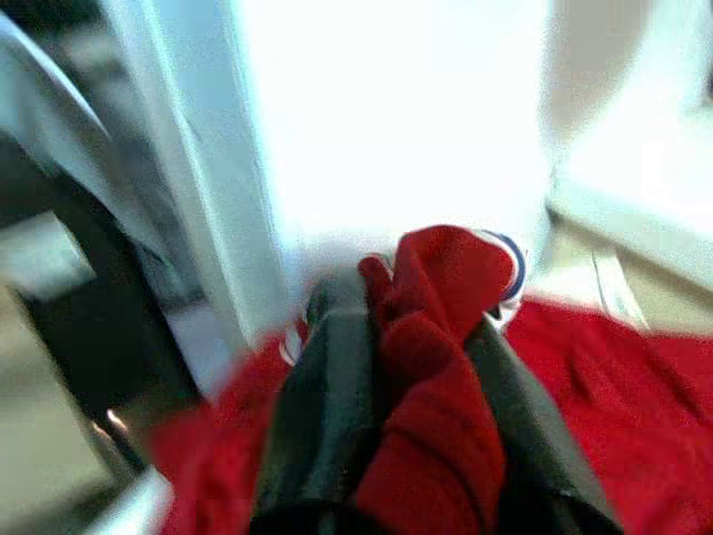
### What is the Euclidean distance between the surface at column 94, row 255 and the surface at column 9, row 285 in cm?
It comes to 7.1 cm.

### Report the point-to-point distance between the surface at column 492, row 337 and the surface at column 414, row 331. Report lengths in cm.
Around 1.2 cm.

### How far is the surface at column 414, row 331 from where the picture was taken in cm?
It's 6.3 cm away.

